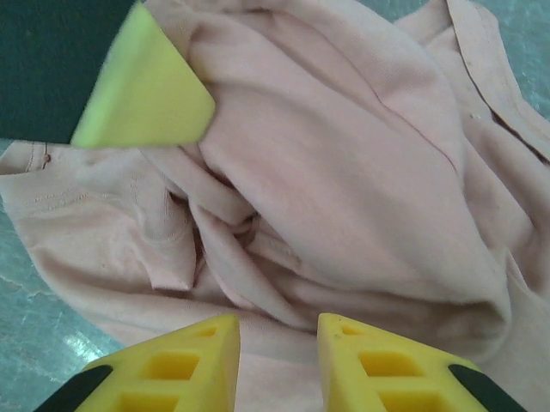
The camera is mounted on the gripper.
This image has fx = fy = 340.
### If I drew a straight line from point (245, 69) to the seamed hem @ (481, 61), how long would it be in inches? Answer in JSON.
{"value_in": 8.1}

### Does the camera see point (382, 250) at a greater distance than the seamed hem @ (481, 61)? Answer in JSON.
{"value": false}

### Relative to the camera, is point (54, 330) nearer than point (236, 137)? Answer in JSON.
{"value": false}

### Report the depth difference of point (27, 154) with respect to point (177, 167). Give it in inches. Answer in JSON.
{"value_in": 5.0}

